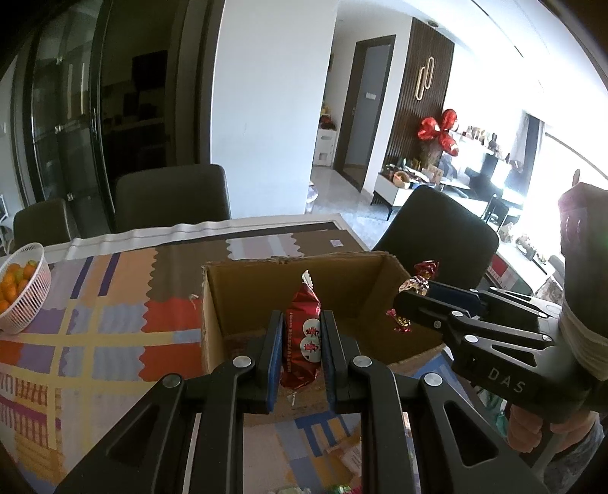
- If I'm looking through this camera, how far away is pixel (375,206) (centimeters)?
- approx. 257.1 cm
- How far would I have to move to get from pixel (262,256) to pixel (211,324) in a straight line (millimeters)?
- approx. 290 mm
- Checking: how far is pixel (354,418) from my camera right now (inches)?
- approx. 10.0 in
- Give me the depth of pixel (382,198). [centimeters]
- approx. 237.8 cm
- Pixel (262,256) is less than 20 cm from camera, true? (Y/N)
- N
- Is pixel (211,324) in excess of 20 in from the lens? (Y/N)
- N
